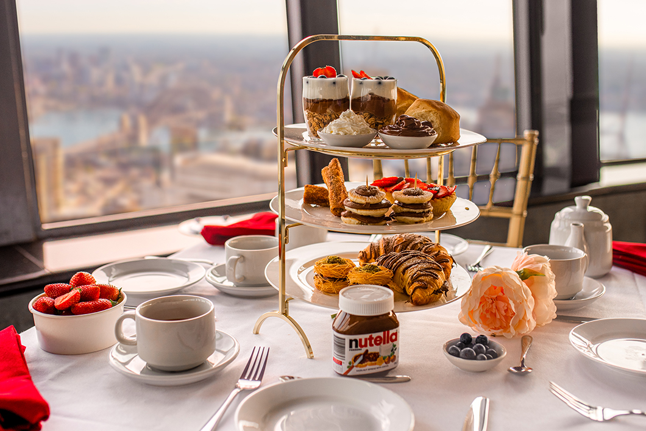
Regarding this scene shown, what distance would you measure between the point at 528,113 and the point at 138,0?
197cm

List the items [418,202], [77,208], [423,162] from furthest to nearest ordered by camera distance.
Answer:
[423,162] > [77,208] > [418,202]

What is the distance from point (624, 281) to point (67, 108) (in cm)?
192

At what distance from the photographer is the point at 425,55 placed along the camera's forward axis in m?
2.81

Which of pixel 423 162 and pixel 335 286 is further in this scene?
pixel 423 162

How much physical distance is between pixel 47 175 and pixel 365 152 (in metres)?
1.66

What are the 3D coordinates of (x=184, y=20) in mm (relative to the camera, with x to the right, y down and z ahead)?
(-556, -786, 2337)

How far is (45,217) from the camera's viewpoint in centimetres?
215

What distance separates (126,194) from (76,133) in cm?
30

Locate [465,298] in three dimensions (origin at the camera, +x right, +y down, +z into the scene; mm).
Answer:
(244, 142, 993)

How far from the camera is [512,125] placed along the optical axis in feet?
10.0

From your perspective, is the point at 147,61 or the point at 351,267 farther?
the point at 147,61

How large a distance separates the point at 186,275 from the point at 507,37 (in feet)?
7.67

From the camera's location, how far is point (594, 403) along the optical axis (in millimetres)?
801

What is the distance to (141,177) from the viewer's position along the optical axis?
235 centimetres

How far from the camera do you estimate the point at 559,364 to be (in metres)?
0.91

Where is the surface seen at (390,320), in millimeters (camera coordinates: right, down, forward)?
(100, 156, 862)

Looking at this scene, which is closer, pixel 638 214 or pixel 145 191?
pixel 145 191

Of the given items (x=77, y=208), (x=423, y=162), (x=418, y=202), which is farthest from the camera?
(x=423, y=162)

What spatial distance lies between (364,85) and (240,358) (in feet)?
1.68

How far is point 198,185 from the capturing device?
2.48 m

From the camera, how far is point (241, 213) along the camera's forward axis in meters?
2.50

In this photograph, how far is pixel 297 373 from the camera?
0.91 metres
